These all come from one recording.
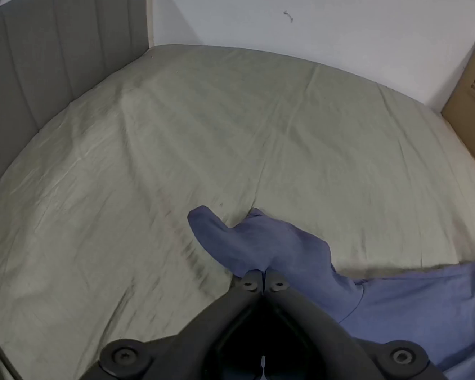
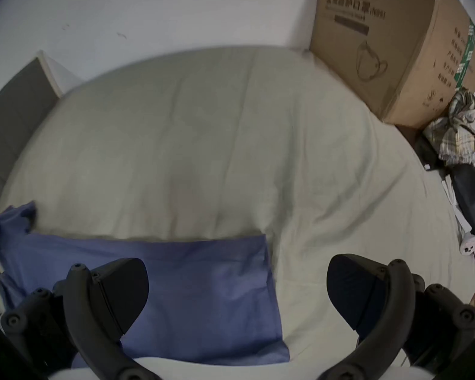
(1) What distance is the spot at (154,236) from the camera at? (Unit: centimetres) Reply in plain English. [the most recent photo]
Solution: The spot at (154,236) sits about 20.0 cm away.
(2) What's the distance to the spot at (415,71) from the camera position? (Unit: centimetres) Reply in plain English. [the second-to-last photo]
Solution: The camera is 57.4 cm from the spot at (415,71).
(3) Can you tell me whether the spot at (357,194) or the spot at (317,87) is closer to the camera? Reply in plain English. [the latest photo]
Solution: The spot at (357,194), by the look of it.
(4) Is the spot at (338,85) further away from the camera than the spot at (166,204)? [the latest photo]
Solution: yes
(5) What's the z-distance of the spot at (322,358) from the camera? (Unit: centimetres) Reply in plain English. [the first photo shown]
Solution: That's 4.5 cm.
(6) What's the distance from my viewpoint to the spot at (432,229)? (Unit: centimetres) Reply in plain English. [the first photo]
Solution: The spot at (432,229) sits about 23.6 cm away.
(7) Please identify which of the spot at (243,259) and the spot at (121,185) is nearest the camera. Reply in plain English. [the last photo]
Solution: The spot at (243,259), I think.
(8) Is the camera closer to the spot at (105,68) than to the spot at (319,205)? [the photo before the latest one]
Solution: no
